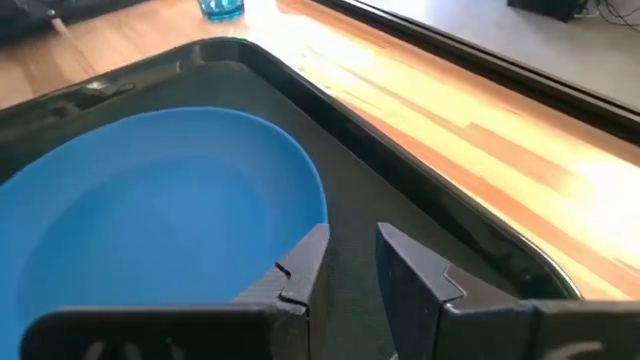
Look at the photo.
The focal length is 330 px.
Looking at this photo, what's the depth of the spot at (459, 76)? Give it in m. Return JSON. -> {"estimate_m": 0.347}
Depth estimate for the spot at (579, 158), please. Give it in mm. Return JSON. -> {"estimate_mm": 263}
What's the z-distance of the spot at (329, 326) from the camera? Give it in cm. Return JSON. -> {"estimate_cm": 18.8}
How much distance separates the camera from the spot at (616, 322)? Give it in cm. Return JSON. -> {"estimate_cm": 3.5}
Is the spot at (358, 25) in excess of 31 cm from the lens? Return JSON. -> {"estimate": true}
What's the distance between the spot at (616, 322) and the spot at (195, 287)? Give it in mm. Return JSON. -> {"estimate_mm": 211}
